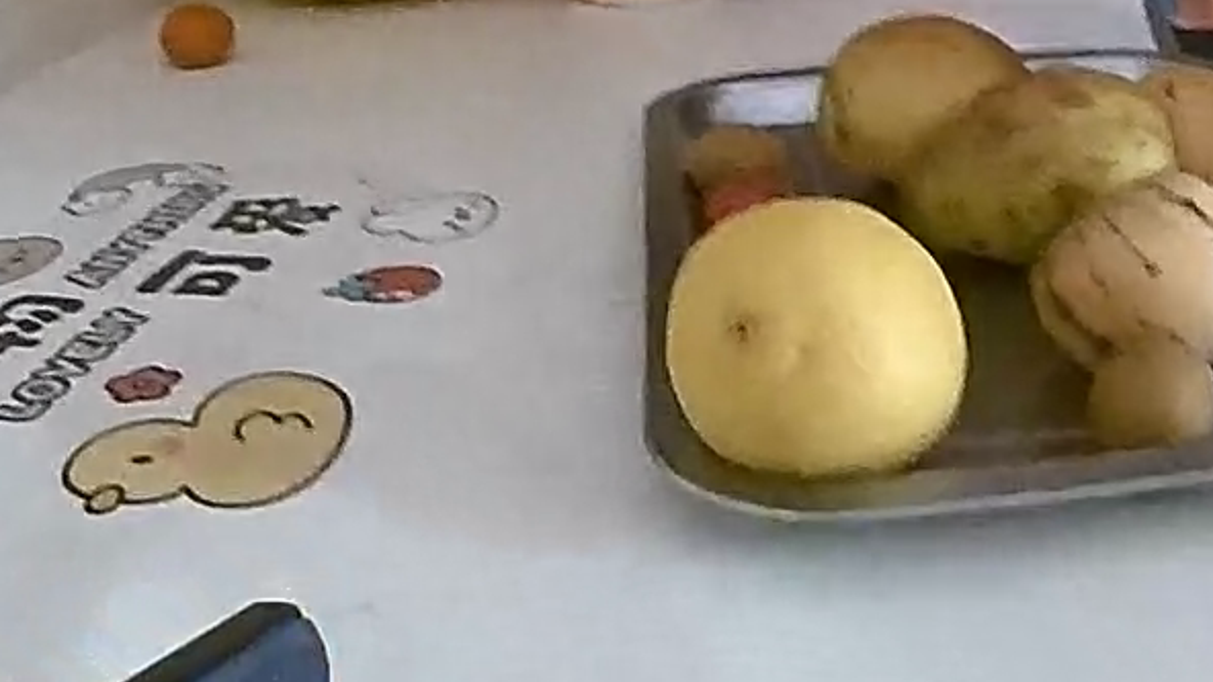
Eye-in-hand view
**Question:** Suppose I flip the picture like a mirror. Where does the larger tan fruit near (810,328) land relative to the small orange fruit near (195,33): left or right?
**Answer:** left

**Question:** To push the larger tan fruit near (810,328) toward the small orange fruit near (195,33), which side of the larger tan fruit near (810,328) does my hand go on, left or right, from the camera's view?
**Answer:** right

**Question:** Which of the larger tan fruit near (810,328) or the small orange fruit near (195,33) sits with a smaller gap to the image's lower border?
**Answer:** the larger tan fruit

